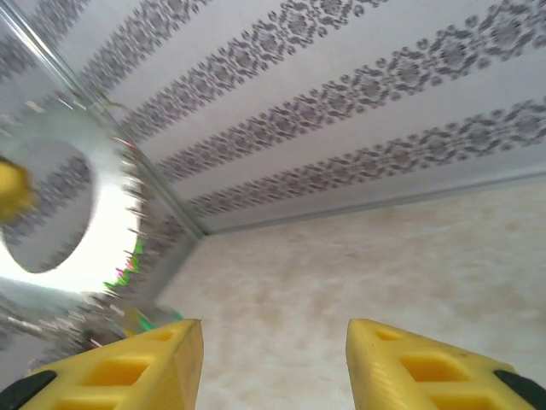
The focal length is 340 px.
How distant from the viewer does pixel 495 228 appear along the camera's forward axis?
17.53 inches

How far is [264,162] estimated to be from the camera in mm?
730

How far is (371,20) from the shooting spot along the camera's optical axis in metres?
0.46

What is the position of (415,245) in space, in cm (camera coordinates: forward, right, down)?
(50.1, 21.3, 5.5)

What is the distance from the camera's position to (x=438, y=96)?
48.6cm

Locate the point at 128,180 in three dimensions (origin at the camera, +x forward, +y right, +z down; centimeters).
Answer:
(19.3, -8.4, -1.6)

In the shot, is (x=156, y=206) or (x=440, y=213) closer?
(x=440, y=213)

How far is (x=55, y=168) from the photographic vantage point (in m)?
0.76

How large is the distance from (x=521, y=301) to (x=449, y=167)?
25.7 cm

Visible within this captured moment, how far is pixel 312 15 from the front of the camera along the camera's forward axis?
488mm

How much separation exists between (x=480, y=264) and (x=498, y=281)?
0.108ft

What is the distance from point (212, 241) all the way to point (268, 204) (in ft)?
0.69

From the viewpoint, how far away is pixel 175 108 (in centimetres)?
73.5

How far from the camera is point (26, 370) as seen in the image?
2.189 ft

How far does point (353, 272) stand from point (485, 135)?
283mm

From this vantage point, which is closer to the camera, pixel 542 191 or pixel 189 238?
pixel 542 191

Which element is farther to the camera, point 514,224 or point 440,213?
point 440,213
